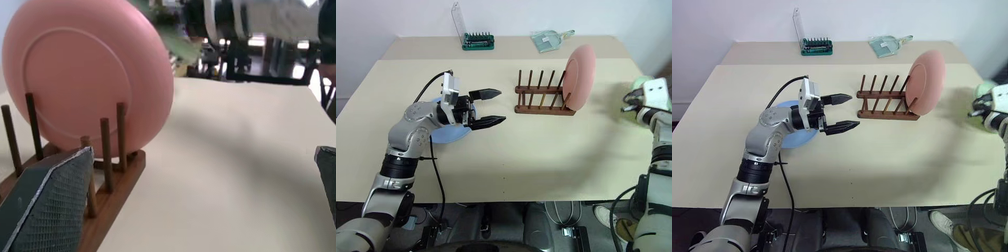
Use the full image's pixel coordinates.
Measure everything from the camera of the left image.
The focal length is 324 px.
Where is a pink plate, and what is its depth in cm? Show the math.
Location: (86, 71)
Edges: (13, 16), (153, 138)
Span in pixels = sqrt((153 - 13)^2 + (138 - 16)^2) = 186 px
Real span: about 18.8 cm
Depth = focal length * real span / span in pixels = 324 * 18.8 / 186 = 32.7 cm
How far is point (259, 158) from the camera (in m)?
0.410
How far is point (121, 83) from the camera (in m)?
0.313
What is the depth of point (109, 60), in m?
0.304
